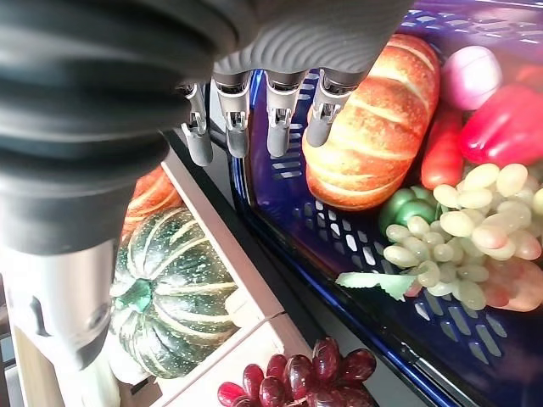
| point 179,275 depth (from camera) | 0.304m |
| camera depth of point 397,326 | 0.258m |
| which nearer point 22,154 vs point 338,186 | Point 22,154 |
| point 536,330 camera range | 0.258m |
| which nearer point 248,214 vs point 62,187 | Point 62,187 |
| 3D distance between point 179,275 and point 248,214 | 0.121m |
